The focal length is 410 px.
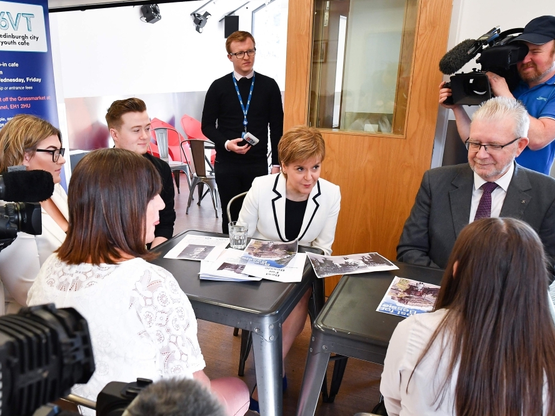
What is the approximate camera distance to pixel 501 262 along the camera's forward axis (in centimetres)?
84

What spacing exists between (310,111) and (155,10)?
424cm

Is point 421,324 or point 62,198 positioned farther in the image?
point 62,198

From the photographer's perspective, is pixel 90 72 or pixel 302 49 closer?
pixel 302 49

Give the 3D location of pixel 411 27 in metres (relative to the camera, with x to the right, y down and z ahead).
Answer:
(0.81, -1.09, 2.47)

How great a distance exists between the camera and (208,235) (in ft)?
6.61

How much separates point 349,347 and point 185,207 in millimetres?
4552

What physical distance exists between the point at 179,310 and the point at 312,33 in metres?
2.23

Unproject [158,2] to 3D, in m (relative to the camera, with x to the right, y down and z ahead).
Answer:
(-1.22, -2.11, 4.24)

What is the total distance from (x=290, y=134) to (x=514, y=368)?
148cm

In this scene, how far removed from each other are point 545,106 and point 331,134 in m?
1.21

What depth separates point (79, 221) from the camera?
106cm

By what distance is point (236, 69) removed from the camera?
299cm

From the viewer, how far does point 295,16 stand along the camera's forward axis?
267 cm

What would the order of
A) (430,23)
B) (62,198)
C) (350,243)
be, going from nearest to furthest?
(62,198) → (430,23) → (350,243)

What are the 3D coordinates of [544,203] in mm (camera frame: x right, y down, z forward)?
(1098, -19, 1686)

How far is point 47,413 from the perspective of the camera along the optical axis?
32cm

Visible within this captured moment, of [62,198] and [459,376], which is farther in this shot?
[62,198]

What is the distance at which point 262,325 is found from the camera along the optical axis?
1283mm

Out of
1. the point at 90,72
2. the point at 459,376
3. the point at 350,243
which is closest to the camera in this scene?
the point at 459,376

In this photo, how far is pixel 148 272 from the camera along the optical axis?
98cm

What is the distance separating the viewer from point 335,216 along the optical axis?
216 centimetres

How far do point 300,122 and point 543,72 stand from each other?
4.60 ft
